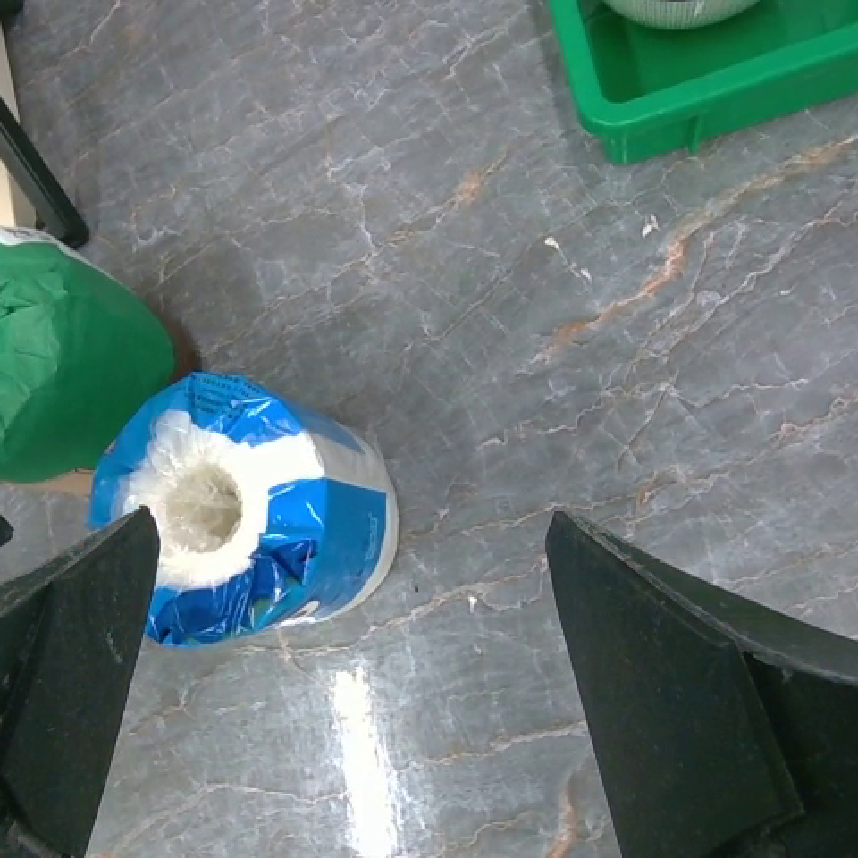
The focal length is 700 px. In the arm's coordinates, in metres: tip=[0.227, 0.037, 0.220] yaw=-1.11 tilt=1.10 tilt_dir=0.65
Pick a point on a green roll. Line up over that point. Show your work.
Green roll: at (27, 356)
Spot straight below the gripper: (501, 553)
Error right in the image ≈ -0.183 m
Error up in the image ≈ 0.085 m
Image right, in the arm's axes = (cos(yaw), sin(yaw)) = (cos(-1.11), sin(-1.11)) = (0.445, -0.896)
Image up, in the arm's axes = (-sin(yaw), cos(yaw)) = (0.896, 0.445)
Move = error right × image right + error up × image up = -0.183 × (0.445, -0.896) + 0.085 × (0.896, 0.445) = (-0.005, 0.202) m
New position = tip + move = (0.227, 0.037) + (-0.005, 0.202) = (0.222, 0.239) m
Length of the move = √((-0.005)² + 0.202²) = 0.202 m
Lined up already (within 0.02 m)? 0.202 ≥ 0.02, so no
